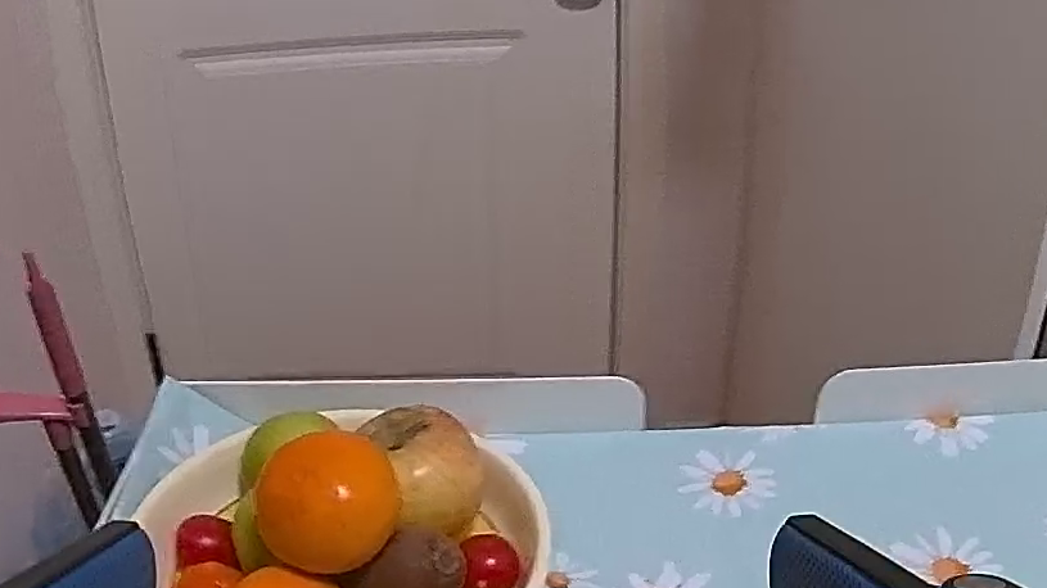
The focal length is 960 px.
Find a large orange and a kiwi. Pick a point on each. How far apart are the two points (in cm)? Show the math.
Large orange: at (328, 496), depth ≈ 37.2 cm
Kiwi: at (420, 571), depth ≈ 38.8 cm
Difference in the image plane ≈ 5.0 cm
Depth difference = 38.8 - 37.2 = 1.6 cm
Straight-line distance = √(difference in the image plane² + depth difference²) = √(5.0² + 1.6²) = 5.2 cm
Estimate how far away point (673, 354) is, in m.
1.55
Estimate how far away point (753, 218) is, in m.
1.36
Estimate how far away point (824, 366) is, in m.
1.05
